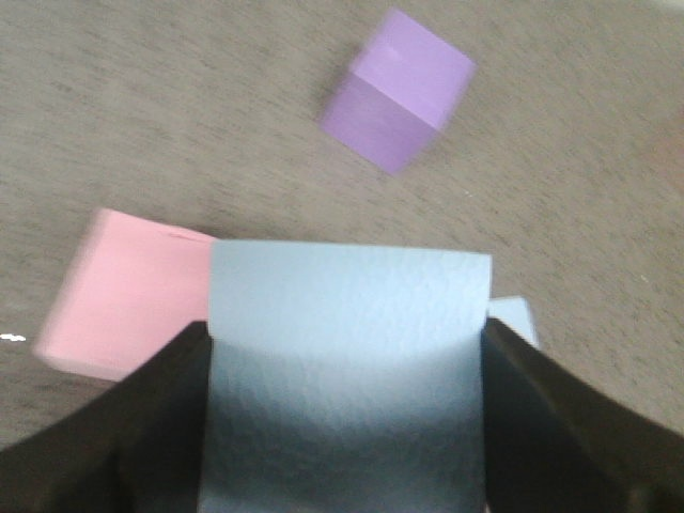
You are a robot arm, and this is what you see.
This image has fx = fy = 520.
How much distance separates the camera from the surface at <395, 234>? 32.3 centimeters.
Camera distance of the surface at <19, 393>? The depth is 23.0 centimeters.
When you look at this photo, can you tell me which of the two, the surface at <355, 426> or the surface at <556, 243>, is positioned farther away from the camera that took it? The more distant is the surface at <556, 243>.
